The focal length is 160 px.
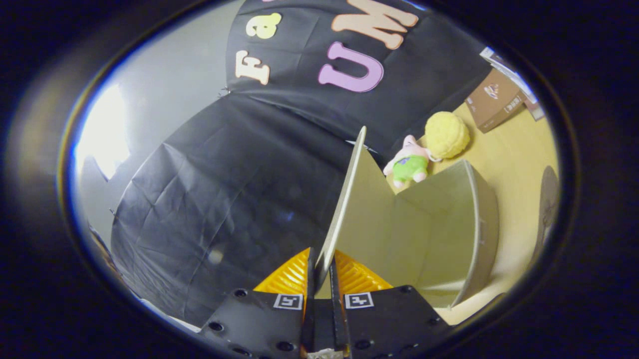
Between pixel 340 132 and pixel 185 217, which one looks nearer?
pixel 185 217

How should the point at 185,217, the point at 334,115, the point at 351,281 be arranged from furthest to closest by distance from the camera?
the point at 334,115 → the point at 185,217 → the point at 351,281

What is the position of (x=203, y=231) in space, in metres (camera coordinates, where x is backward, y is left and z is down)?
(-0.546, 0.520, 0.225)

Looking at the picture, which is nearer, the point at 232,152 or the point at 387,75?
the point at 387,75

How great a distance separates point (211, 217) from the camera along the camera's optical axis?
585 mm

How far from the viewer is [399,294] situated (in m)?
0.060

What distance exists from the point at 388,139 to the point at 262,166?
30.90 inches

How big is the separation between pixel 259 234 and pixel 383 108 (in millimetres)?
955

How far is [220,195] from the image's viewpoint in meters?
0.645

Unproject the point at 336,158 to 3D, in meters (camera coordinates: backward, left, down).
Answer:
(-0.954, -0.073, -0.184)

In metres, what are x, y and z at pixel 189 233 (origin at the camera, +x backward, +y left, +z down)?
(-0.519, 0.599, 0.243)

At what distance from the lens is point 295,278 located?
9.0 cm

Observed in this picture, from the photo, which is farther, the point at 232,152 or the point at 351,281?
the point at 232,152

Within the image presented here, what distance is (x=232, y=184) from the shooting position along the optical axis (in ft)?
2.251

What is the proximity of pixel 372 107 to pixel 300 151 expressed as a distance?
50.6 centimetres

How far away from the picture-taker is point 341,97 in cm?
82.0

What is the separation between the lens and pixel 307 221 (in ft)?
2.319

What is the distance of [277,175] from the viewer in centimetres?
77.4

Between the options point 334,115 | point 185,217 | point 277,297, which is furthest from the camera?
point 334,115

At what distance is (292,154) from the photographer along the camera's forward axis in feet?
2.816

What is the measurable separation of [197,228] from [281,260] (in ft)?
1.347

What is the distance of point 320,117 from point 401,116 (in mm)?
525

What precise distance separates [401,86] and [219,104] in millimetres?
1244
